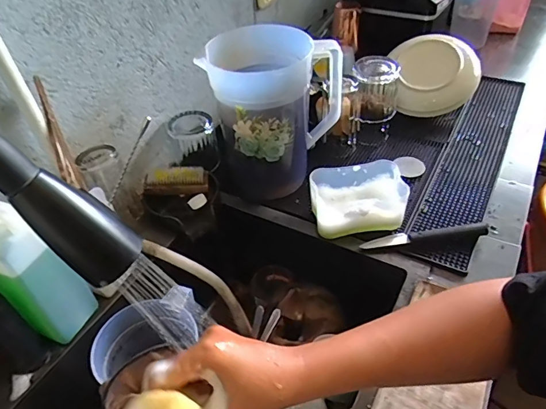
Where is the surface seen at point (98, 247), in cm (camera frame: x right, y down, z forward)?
(-13.0, 3.2, 31.5)

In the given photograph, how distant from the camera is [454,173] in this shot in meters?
0.768

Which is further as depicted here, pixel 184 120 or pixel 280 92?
pixel 184 120

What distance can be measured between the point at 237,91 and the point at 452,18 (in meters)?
0.748

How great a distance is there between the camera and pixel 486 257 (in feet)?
2.056

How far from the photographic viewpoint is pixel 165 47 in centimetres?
71.6

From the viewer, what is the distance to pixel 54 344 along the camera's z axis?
21.38 inches

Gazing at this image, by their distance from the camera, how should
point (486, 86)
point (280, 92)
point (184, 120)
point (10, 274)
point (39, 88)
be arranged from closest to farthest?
point (10, 274), point (39, 88), point (280, 92), point (184, 120), point (486, 86)

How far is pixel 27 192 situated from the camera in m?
0.286

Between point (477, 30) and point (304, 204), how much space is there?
31.27 inches

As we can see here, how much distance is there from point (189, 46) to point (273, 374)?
2.035 feet

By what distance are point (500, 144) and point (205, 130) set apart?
21.93 inches

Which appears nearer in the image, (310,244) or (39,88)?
(39,88)

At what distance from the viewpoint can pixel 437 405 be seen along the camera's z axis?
0.466 m

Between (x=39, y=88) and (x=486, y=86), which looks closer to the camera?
(x=39, y=88)

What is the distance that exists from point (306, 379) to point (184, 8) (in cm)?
64.4

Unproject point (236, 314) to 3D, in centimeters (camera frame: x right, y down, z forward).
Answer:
(-6.2, 18.6, 71.6)

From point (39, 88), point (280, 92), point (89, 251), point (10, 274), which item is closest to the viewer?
point (89, 251)

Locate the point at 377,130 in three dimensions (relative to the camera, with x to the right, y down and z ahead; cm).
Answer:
(20.3, -14.4, 82.5)

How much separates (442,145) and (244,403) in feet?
2.177

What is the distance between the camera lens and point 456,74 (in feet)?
2.959

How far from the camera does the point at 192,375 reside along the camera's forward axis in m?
0.310

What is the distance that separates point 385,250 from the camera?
0.637 m
